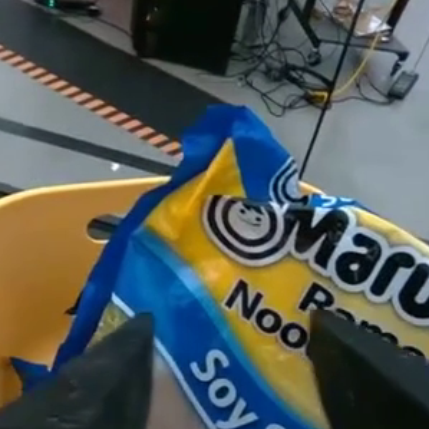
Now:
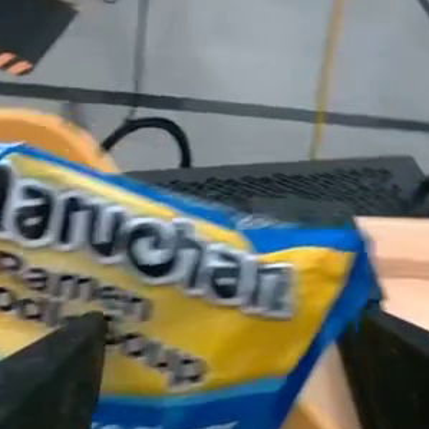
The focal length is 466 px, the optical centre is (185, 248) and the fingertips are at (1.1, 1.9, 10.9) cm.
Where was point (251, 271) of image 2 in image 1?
out of view
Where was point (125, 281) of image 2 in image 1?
out of view
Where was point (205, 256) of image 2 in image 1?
out of view
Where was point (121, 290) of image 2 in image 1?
[421, 354]
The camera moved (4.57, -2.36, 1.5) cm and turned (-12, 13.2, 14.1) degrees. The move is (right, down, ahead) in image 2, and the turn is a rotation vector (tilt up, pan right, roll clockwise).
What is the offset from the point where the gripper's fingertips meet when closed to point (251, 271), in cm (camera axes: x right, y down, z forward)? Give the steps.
Match in image 1: out of view, so can't triangulate
Depth by eye ~ 10.2 cm
Right of the camera = (x - centre x) * depth / focal length = (251 - 185) * 10.2 / 466 = 1.4 cm
Down from the camera = (y - centre y) * depth / focal length = (271 - 248) * 10.2 / 466 = 0.5 cm
Offset = (right, down, depth) - fingertips = (1.4, 0.5, 10.2) - (1.1, 1.9, 10.9) = (0.3, -1.4, -0.7) cm
Between the fingers? maybe
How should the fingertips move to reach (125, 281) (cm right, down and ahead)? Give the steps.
Match in image 1: out of view, so can't triangulate
Depth by eye ~ 10.3 cm
Right of the camera = (x - centre x) * depth / focal length = (125 - 185) * 10.3 / 466 = -1.3 cm
Down from the camera = (y - centre y) * depth / focal length = (281 - 248) * 10.3 / 466 = 0.7 cm
Offset = (right, down, depth) - fingertips = (-1.3, 0.7, 10.3) - (1.1, 1.9, 10.9) = (-2.4, -1.2, -0.6) cm
Between the fingers? maybe
